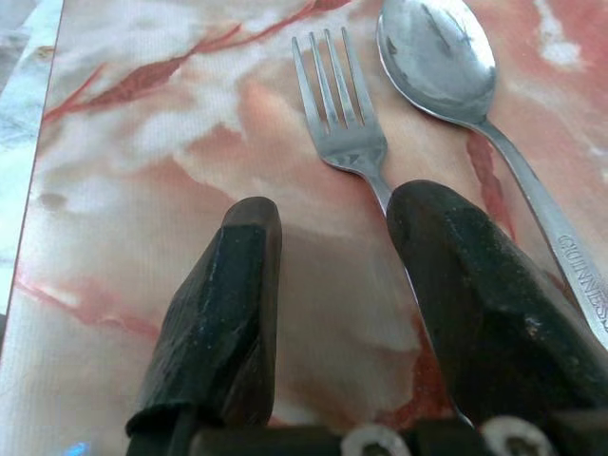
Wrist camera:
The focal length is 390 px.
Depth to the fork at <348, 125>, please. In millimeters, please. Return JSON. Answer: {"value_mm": 124}
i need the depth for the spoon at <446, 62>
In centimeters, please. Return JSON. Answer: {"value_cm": 12.5}
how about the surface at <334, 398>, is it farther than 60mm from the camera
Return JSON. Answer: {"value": true}
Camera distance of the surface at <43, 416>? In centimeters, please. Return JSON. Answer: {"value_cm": 8.8}
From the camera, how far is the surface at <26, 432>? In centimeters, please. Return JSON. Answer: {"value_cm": 8.7}
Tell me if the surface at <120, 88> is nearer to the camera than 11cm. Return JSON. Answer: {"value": false}
